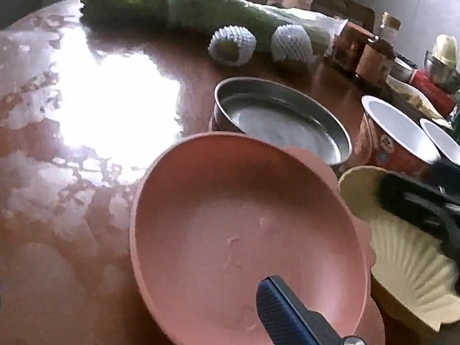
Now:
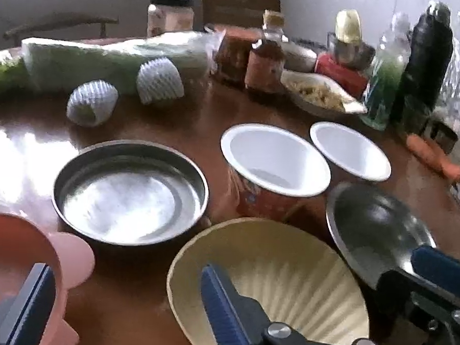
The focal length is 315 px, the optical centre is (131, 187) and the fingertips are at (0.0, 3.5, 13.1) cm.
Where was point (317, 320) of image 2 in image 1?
[429, 273]
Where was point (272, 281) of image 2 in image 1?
[398, 231]
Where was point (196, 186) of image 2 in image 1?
[334, 136]
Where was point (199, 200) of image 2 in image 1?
[338, 147]
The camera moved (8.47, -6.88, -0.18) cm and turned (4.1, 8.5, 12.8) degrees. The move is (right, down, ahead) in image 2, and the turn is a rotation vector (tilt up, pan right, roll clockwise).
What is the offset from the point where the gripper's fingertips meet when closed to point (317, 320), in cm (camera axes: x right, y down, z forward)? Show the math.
Match in image 1: (429, 273)
Lens distortion: too large to triangulate
Depth ≈ 18.9 cm
Right of the camera ≈ 13.9 cm
Down from the camera ≈ 9.9 cm
Offset = (right, down, depth) - fingertips = (13.9, 9.9, 18.9) - (0.0, 3.5, 13.1) = (13.9, 6.4, 5.8) cm
Would closing now pinch that exact spot? no
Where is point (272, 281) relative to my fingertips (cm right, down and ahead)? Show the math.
Match in image 1: (398, 231)
Lens distortion: too large to triangulate
Depth ≈ 21.8 cm
Right of the camera ≈ 11.0 cm
Down from the camera ≈ 7.3 cm
Offset = (right, down, depth) - fingertips = (11.0, 7.3, 21.8) - (0.0, 3.5, 13.1) = (11.0, 3.8, 8.7) cm
Would closing now pinch that exact spot? no
